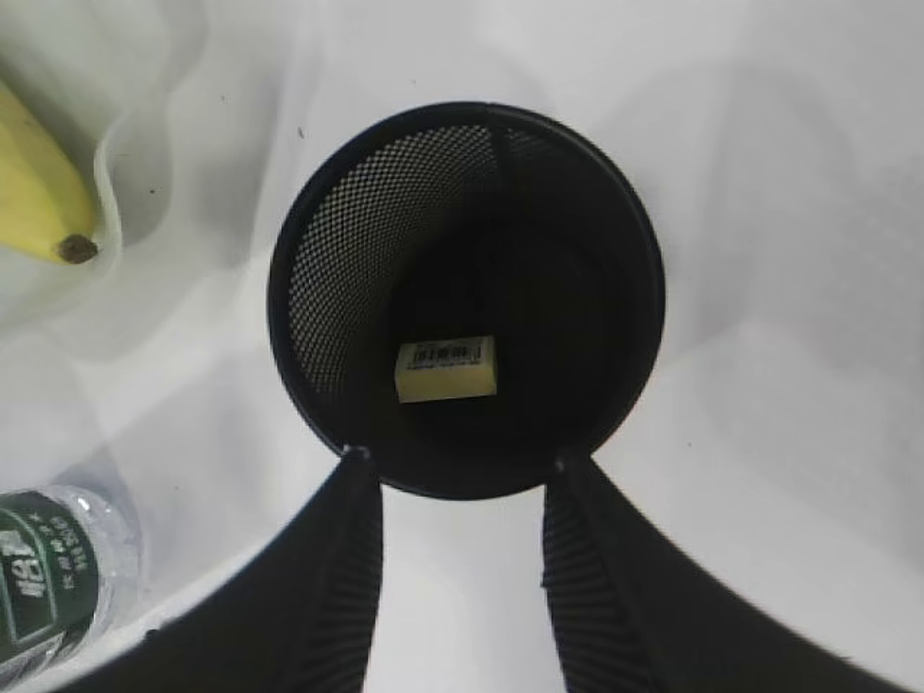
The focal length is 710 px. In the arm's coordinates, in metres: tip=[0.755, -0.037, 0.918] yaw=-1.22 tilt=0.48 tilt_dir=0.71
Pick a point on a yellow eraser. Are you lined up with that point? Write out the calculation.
Yellow eraser: at (448, 368)
Where the gripper would land: (515, 399)
Offset right in the image ≈ -0.019 m
Offset up in the image ≈ 0.012 m
Image right, in the arm's axes = (cos(yaw), sin(yaw)) = (cos(-1.22), sin(-1.22)) = (0.344, -0.939)
Image up, in the arm's axes = (-sin(yaw), cos(yaw)) = (0.939, 0.344)
Move = offset right × image right + offset up × image up = -0.019 × (0.344, -0.939) + 0.012 × (0.939, 0.344) = (0.005, 0.022) m
Goal = tip + move = (0.755, -0.037) + (0.005, 0.022) = (0.760, -0.015) m
Distance to move = √(0.005² + 0.022²) = 0.023 m
Lined up (within 0.02 m)? 0.023 ≥ 0.02, so no
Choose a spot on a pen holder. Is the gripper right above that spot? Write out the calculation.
Pen holder: at (312, 238)
Where the gripper would land: (515, 399)
Offset right in the image ≈ -0.038 m
Offset up in the image ≈ 0.045 m
Image right, in the arm's axes = (cos(yaw), sin(yaw)) = (cos(-1.22), sin(-1.22)) = (0.344, -0.939)
Image up, in the arm's axes = (-sin(yaw), cos(yaw)) = (0.939, 0.344)
Move = offset right × image right + offset up × image up = -0.038 × (0.344, -0.939) + 0.045 × (0.939, 0.344) = (0.029, 0.051) m
Goal = tip + move = (0.755, -0.037) + (0.029, 0.051) = (0.784, 0.014) m
Distance to move = √(0.029² + 0.051²) = 0.059 m
Lined up (within 0.02 m)? 0.059 ≥ 0.02, so no
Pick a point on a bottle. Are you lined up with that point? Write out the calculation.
Bottle: at (51, 579)
Where the gripper would land: (515, 399)
Offset right in the image ≈ -0.134 m
Offset up in the image ≈ -0.049 m
Image right, in the arm's axes = (cos(yaw), sin(yaw)) = (cos(-1.22), sin(-1.22)) = (0.344, -0.939)
Image up, in the arm's axes = (-sin(yaw), cos(yaw)) = (0.939, 0.344)
Move = offset right × image right + offset up × image up = -0.134 × (0.344, -0.939) + (-0.049) × (0.939, 0.344) = (-0.092, 0.109) m
Goal = tip + move = (0.755, -0.037) + (-0.092, 0.109) = (0.663, 0.072) m
Distance to move = √((-0.092)² + 0.109²) = 0.143 m
Lined up (within 0.02 m)? 0.143 ≥ 0.02, so no
